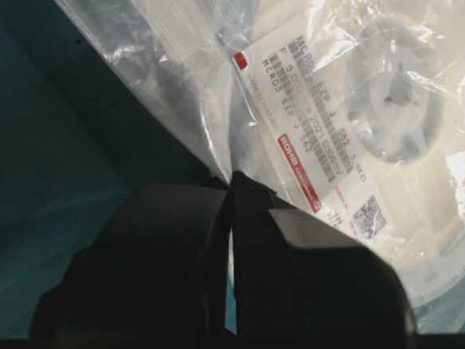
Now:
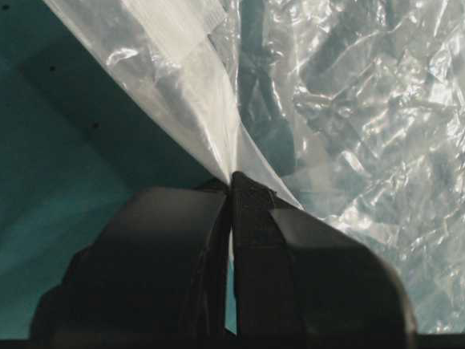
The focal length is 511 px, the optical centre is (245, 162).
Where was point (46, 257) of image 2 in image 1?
[60, 239]
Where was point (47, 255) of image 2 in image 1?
[62, 237]
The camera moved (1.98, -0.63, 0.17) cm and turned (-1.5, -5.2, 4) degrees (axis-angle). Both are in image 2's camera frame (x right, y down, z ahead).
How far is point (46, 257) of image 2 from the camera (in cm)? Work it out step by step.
Same point in image 1: (60, 239)
Lens distortion: small
Corrected for the turn = (60, 239) rotated by (1.5, 5.2, -4) degrees = (117, 234)
Shift in x = 117 - 46 = 71 px
Pixels from centre = 117 - 245 = -128 px
Depth = (focal length * move right - pixels from centre * move ahead) / shift = (511 * 1.98 - (-128) * 0.17) / 71 = (1011.78 - (-21.76)) / 71 = 1033.54 / 71 = 14.6 cm
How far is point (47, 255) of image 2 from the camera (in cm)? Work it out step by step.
Same point in image 1: (62, 237)
Lens distortion: small
Corrected for the turn = (62, 237) rotated by (1.5, 5.2, -4) degrees = (118, 232)
Shift in x = 118 - 47 = 71 px
Pixels from centre = 118 - 245 = -127 px
Depth = (focal length * move right - pixels from centre * move ahead) / shift = (511 * 1.98 - (-127) * 0.17) / 71 = (1011.78 - (-21.59)) / 71 = 1033.37 / 71 = 14.6 cm
